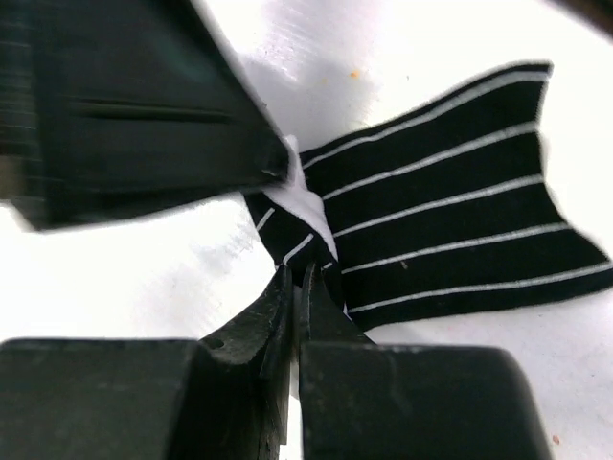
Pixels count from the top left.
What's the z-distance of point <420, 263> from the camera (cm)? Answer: 14.8
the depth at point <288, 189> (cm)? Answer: 15.1
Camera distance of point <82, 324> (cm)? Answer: 21.1
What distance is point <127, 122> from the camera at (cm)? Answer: 9.2
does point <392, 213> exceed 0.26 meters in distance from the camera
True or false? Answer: false
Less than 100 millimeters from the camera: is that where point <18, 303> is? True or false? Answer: false
